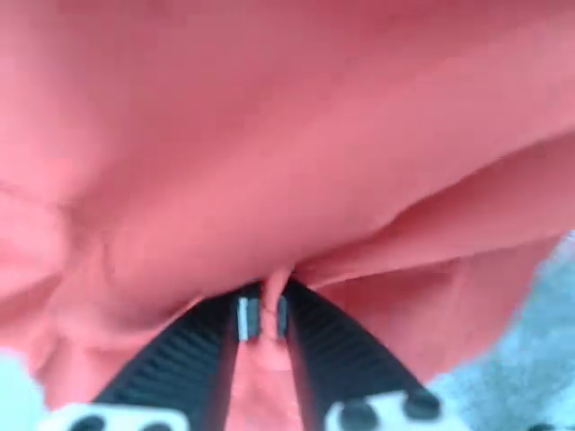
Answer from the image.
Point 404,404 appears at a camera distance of 0.08 m.
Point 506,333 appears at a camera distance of 0.18 m.
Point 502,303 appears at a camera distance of 0.16 m.
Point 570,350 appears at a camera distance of 0.19 m.
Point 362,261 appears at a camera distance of 0.14 m.
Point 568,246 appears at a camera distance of 0.15 m.
